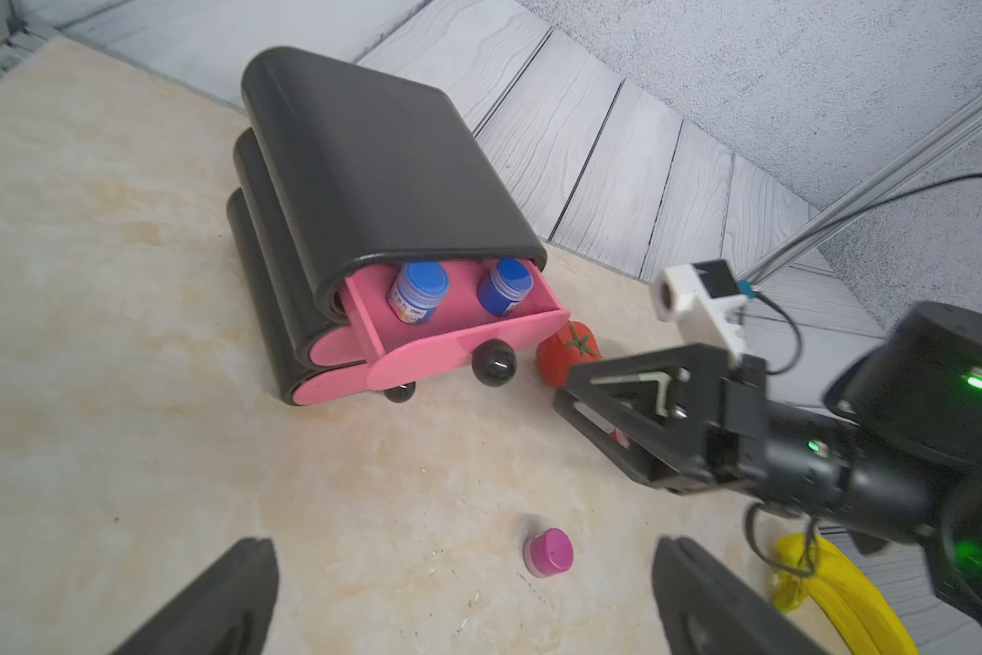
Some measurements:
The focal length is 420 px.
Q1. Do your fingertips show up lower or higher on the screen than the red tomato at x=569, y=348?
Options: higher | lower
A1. lower

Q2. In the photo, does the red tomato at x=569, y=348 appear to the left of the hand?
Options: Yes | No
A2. No

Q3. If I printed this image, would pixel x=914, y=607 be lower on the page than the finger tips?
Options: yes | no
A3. yes

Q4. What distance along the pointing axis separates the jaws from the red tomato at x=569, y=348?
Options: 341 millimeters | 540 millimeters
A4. 341 millimeters

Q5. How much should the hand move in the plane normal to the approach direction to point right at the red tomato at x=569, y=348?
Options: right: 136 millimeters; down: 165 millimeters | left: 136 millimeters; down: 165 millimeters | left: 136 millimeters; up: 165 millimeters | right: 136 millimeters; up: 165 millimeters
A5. right: 136 millimeters; down: 165 millimeters

